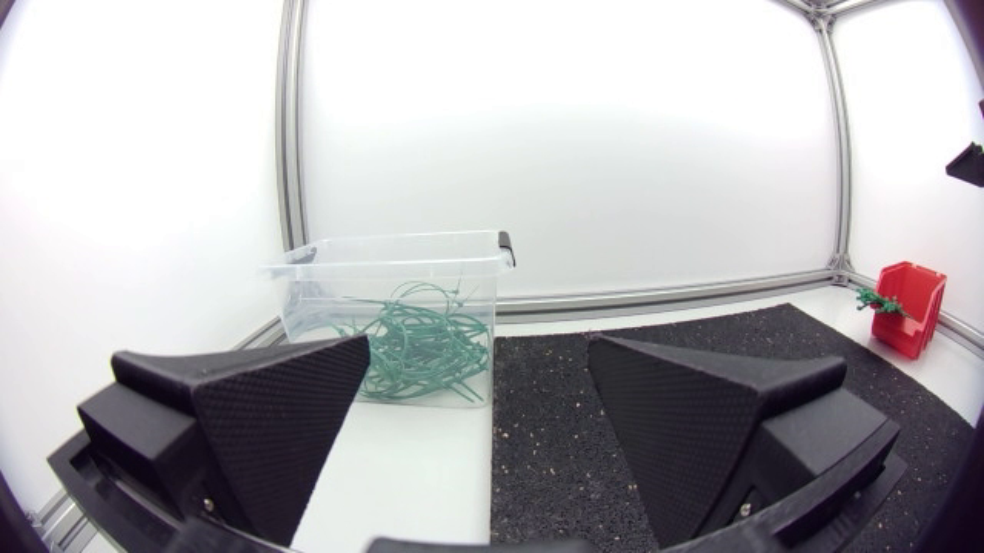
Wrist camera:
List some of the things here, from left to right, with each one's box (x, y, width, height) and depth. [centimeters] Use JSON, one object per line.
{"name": "clear plastic bin", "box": [268, 230, 247, 177], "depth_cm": 33.1}
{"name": "black rubber mat", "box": [490, 304, 482, 247], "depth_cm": 24.5}

